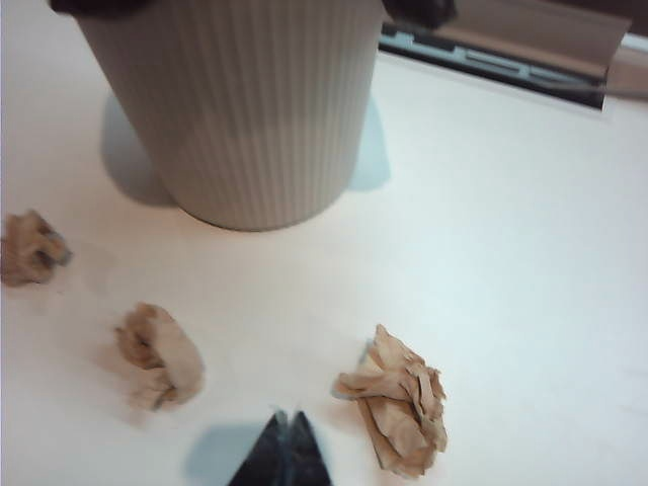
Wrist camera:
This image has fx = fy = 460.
- Looking at this photo, is the spot at pixel x=620, y=287 or the spot at pixel x=406, y=144 farther from where the picture was taken?
- the spot at pixel x=406, y=144
- Tell me how far it is between the spot at pixel x=620, y=287 and the spot at pixel x=97, y=285. Roughly is fine.
- 43 cm
- Work out how far the spot at pixel x=142, y=196 is from the camera's viewpoint. Roughly is fine.
- 43 cm
- What distance is the spot at pixel x=97, y=285 from the camera at? Roughly is fine.
- 38 cm
- what is distance of the spot at pixel x=588, y=315 to the camera
Roughly is fine.
- 37 cm
- How distant is the spot at pixel x=588, y=315 from the spot at pixel x=142, y=196? Roughly is fine.
- 40 cm
- How far away from the viewer does the spot at pixel x=483, y=181 sit? Roughly is fine.
- 45 cm
